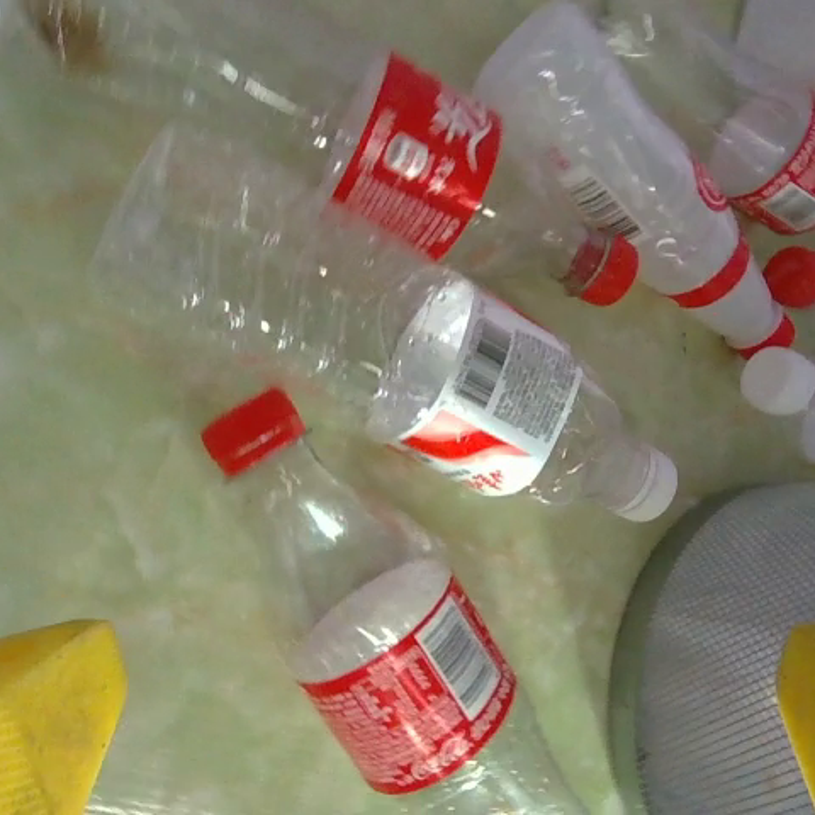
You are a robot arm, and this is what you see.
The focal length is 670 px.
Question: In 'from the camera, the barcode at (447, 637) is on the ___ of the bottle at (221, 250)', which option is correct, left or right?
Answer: right

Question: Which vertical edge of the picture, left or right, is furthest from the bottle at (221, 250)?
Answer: right

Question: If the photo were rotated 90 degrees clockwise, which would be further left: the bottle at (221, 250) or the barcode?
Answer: the barcode

